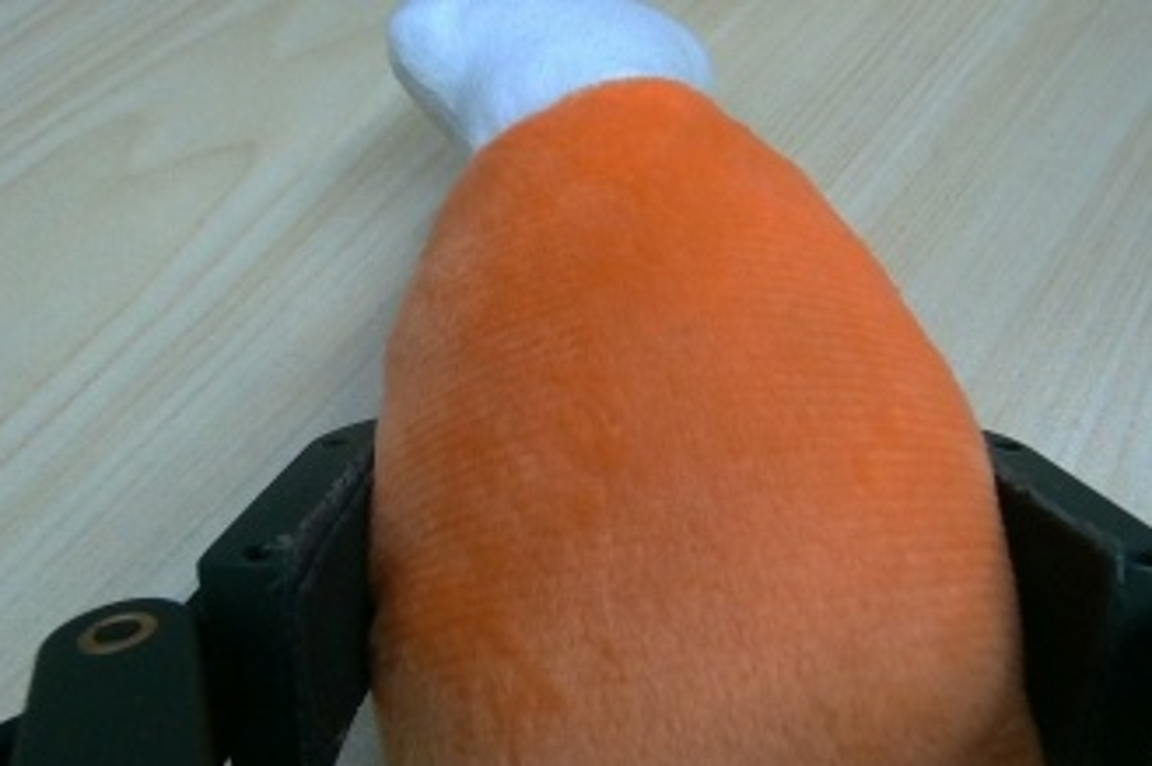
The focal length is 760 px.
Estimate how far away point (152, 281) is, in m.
0.132
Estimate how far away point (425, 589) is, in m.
0.065
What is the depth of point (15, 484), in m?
0.118
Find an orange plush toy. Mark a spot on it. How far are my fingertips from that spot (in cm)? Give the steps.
Where the fingertips would meet: at (656, 470), depth ≈ 11.4 cm
Orange plush toy: at (698, 624), depth ≈ 5.6 cm
Forward = object depth − fingertip depth = 5.6 − 11.4 = -5.8 cm
Right of the fingertips ≈ -0.2 cm
Down from the fingertips ≈ 0.8 cm
Straight-line distance = √(forward² + right² + down²) = √((-5.8)² + (-0.2)² + 0.8²) = 5.9 cm
